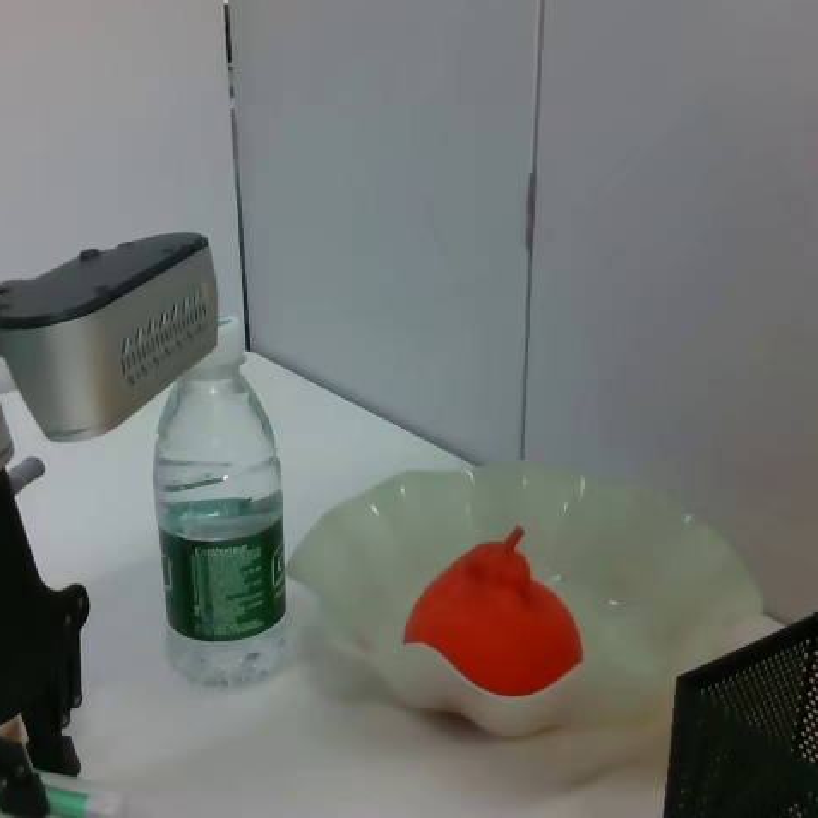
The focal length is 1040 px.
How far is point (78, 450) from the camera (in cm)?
79.2
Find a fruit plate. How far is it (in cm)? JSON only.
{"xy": [654, 587], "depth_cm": 54.1}
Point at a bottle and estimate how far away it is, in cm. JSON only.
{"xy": [216, 462], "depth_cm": 47.0}
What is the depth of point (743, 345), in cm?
53.7
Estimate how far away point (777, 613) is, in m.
0.556
